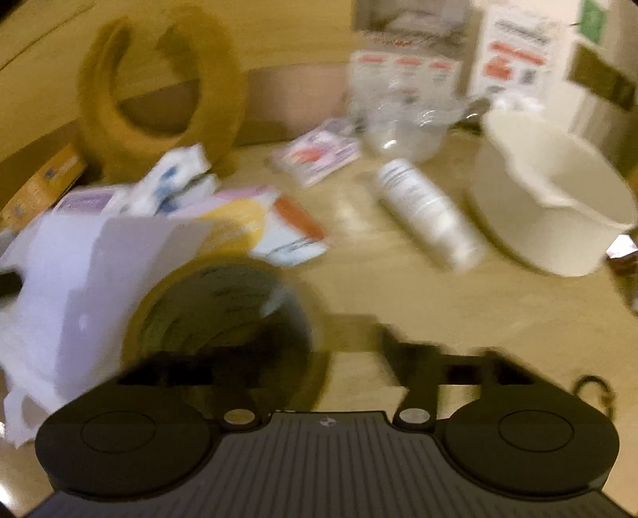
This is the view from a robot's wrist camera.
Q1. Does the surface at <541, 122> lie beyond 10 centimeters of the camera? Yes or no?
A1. yes

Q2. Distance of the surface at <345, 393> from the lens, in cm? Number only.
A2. 15.0

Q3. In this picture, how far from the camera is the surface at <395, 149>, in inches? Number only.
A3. 10.8

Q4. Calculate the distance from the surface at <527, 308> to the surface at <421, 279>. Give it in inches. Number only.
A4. 3.4

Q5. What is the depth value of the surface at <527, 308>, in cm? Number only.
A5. 18.0

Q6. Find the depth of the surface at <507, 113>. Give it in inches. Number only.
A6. 8.8

